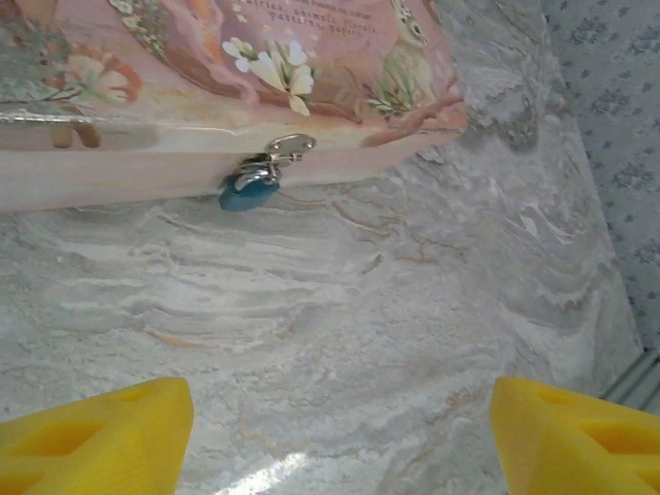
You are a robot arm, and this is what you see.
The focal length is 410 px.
<question>Before grasping the pink box at pixel 206,62, what lateral and vertical alignment move is needed?</question>
<answer>Left by 4.4 cm and up by 7.0 cm.</answer>
<question>Along the line the hand is pointing, how far ahead of the fingertips does the pink box at pixel 206,62 lie?</question>
<answer>7.6 cm.</answer>
